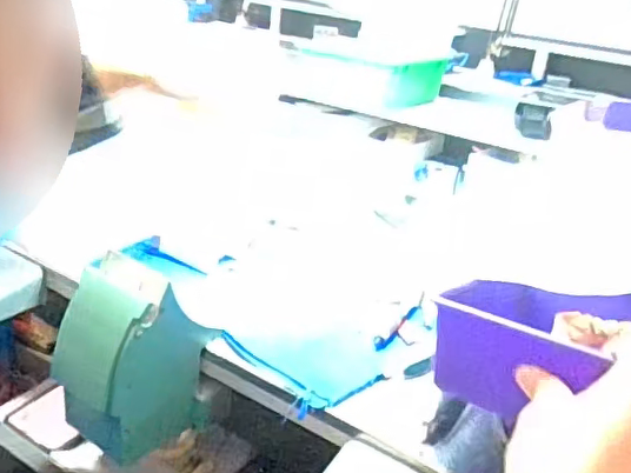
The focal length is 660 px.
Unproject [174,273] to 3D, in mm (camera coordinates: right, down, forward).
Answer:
(-137, 36, 639)

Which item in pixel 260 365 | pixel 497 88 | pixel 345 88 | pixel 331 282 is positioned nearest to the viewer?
pixel 260 365

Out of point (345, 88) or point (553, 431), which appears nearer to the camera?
point (553, 431)

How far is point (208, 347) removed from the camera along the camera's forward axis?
1.738 ft

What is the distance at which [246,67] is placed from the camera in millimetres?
1009

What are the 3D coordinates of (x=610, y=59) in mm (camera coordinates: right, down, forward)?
(929, -558, 2068)

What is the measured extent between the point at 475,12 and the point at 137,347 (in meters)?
2.131

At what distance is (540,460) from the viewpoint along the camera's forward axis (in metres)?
0.302

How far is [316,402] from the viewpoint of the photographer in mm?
477

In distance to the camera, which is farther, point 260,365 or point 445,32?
point 445,32

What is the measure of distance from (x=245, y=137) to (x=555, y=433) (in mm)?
697

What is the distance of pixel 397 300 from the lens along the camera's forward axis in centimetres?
61.3

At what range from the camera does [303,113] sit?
950mm

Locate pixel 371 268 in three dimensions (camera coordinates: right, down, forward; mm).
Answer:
(57, 33, 665)

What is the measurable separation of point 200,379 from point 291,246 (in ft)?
0.700

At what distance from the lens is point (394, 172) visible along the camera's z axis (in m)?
0.911

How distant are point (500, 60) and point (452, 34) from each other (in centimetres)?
20.1

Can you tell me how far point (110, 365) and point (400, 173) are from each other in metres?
0.545

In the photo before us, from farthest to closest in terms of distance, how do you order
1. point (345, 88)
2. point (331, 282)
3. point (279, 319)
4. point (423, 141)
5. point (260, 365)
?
point (423, 141) > point (345, 88) > point (331, 282) > point (279, 319) > point (260, 365)

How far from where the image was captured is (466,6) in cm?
229.6

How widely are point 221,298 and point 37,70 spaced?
310mm

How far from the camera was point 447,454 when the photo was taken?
444 mm

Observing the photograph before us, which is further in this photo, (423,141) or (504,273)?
(423,141)
